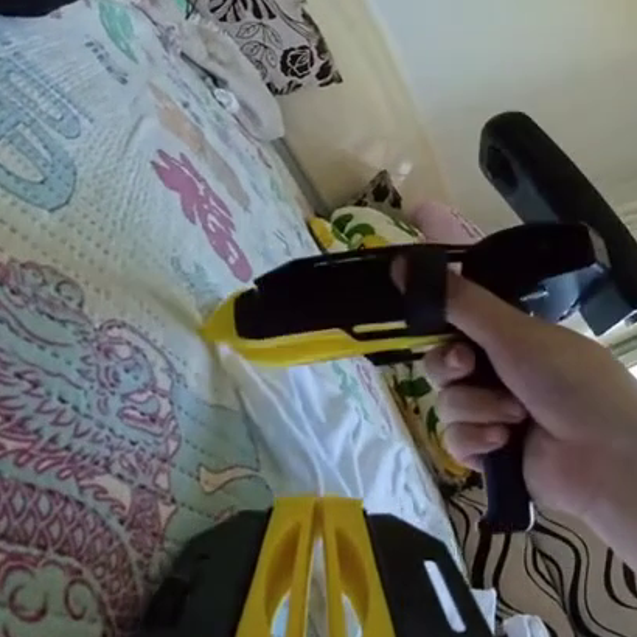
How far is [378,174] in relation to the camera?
170.7cm

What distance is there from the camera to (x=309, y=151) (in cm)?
156.6

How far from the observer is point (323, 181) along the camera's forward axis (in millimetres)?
1648

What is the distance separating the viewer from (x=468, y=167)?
70.23 inches

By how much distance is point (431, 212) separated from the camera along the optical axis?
1.620 m

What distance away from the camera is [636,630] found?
0.670 m

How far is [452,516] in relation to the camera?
1.020 meters

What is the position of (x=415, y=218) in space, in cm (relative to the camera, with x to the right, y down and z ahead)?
(35.0, -38.3, 163.6)

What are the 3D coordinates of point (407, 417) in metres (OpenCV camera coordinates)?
(0.232, 0.246, 1.096)

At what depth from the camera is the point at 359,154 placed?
64.86 inches

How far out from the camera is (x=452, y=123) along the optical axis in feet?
5.509

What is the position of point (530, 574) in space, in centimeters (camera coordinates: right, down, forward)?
(53.8, 58.6, 86.3)
